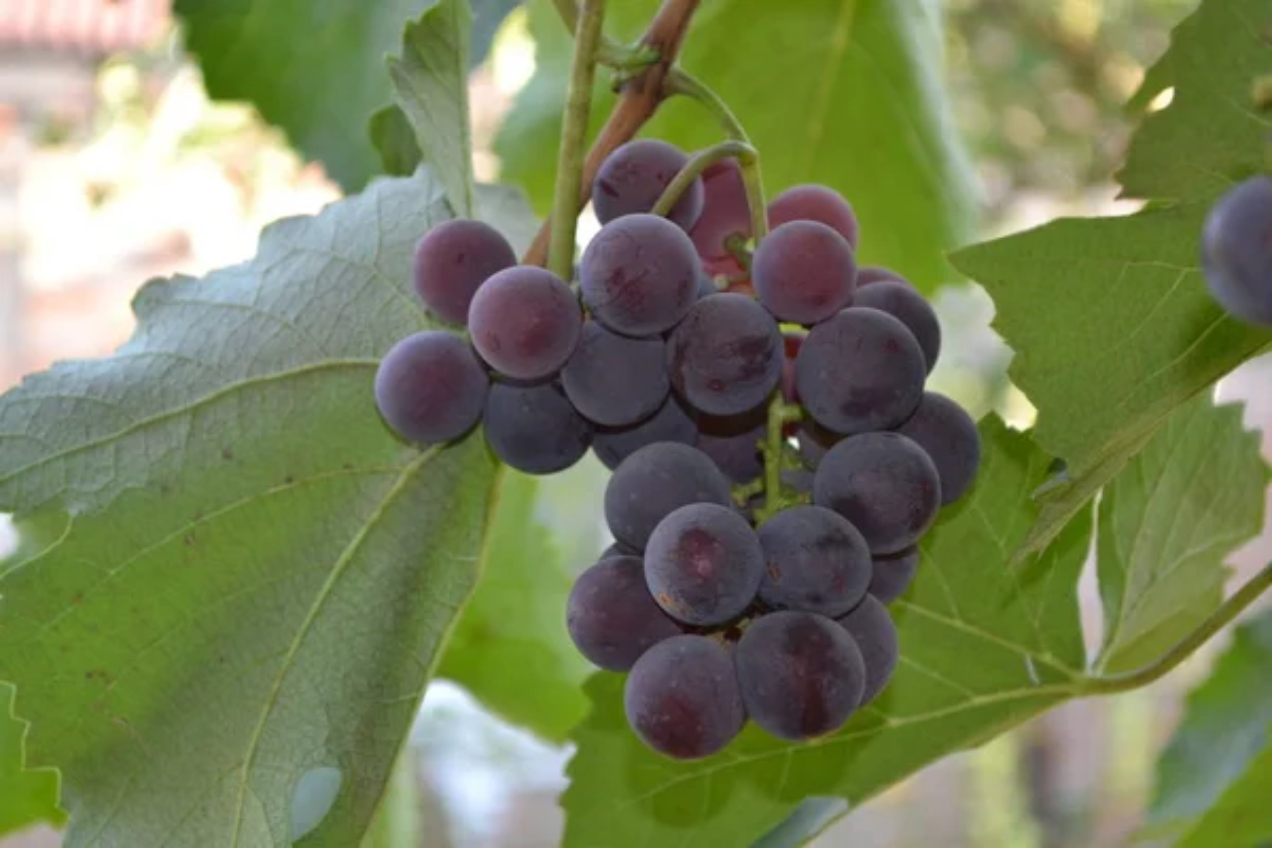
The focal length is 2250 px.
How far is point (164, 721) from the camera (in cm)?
35.1
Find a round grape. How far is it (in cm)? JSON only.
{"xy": [798, 675], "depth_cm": 30.0}
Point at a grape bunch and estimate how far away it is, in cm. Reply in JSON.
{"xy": [707, 437], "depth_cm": 33.0}
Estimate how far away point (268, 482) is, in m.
0.36
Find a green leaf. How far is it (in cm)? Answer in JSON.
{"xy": [1175, 531], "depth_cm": 41.2}
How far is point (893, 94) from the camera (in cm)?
50.0
